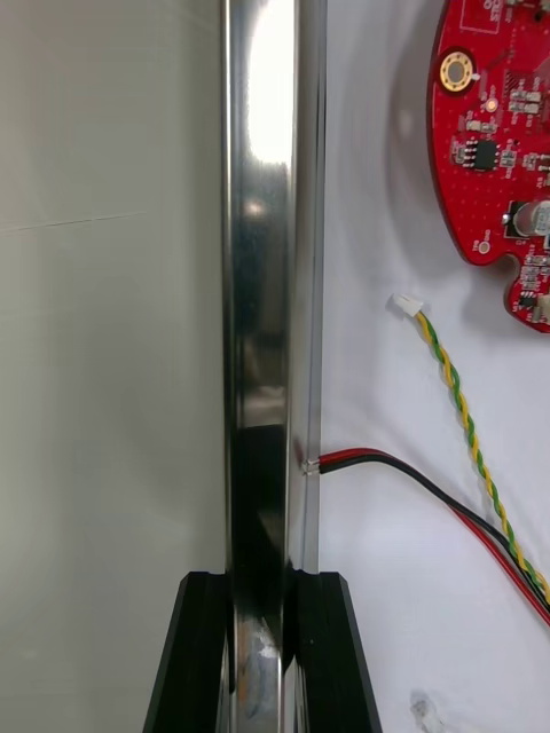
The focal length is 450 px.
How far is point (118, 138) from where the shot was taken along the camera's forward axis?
0.093m

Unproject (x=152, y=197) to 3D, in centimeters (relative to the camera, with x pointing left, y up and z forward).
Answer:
(2.4, 3.6, 9.6)

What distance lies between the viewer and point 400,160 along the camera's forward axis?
0.095 meters

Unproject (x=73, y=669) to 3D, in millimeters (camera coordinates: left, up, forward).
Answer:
(55, -87, 128)

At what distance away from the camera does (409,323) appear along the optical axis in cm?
10.4

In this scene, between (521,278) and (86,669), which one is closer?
(521,278)

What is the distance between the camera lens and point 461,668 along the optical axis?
0.131m

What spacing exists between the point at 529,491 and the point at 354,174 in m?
0.091

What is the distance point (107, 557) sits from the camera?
0.388 ft

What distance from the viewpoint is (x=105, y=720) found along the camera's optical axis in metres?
0.134

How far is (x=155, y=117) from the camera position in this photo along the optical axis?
9.2 cm

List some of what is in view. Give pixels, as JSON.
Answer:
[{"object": "twisted yellow cable", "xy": [453, 383]}]

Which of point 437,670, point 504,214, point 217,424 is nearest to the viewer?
point 504,214

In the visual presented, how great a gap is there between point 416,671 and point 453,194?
5.14 inches

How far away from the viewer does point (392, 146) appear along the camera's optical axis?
9.4 cm

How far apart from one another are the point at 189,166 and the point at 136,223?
0.65 inches

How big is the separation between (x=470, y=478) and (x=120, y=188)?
108mm

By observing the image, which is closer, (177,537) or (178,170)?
(178,170)
